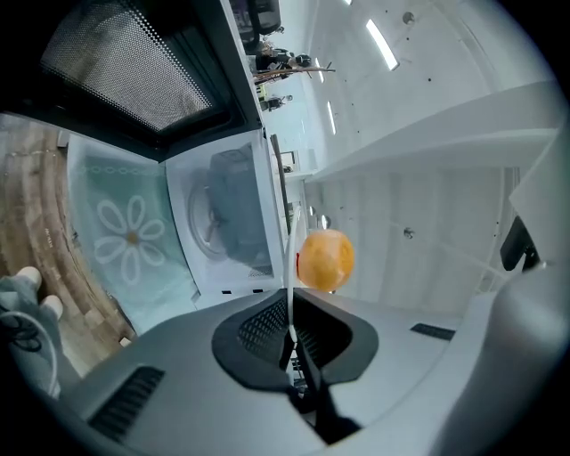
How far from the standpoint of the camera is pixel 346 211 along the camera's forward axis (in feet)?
16.499

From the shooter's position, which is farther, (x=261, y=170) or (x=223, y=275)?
(x=223, y=275)

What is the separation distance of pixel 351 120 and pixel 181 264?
520.8 cm

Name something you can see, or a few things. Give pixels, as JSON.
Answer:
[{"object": "food", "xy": [325, 260]}, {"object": "plate", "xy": [289, 258]}]

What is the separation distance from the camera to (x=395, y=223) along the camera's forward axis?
2.723 m

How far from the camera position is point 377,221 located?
3.419 metres

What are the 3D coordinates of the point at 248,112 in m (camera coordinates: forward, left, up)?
(0.161, 0.055, 0.168)

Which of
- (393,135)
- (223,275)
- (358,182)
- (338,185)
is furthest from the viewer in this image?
(338,185)

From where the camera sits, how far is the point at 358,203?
4162 millimetres

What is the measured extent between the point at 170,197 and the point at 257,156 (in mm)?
217

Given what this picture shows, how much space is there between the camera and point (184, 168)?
9.77 inches

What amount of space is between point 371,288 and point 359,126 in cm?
515.6

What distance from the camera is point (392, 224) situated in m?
2.850

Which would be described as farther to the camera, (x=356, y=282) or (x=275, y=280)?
(x=356, y=282)

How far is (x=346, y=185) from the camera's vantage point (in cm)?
460.9

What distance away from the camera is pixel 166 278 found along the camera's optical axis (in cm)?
21.9

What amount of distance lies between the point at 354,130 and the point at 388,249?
12.162ft

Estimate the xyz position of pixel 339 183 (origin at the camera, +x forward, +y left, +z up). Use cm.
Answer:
(502.5, -215.2, 170.2)
